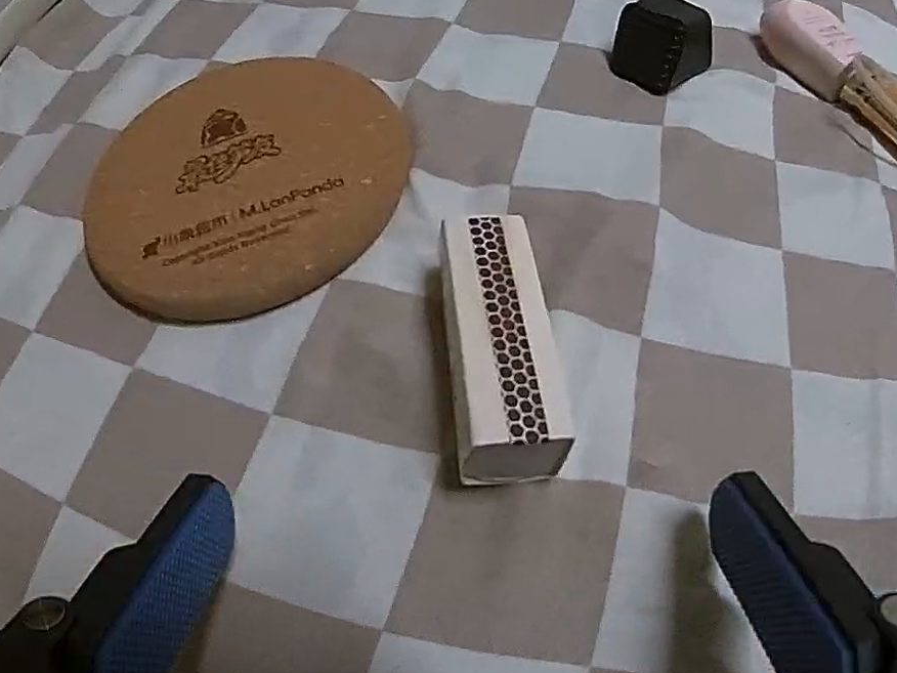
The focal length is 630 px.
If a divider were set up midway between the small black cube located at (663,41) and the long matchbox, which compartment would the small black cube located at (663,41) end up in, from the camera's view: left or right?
right
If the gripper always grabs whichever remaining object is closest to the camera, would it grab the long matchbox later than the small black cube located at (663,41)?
no
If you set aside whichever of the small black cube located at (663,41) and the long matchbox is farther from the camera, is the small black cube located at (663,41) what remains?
no
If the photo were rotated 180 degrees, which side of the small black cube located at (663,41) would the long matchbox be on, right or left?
right
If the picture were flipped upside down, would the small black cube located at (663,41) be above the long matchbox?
no
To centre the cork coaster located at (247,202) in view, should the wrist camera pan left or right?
left
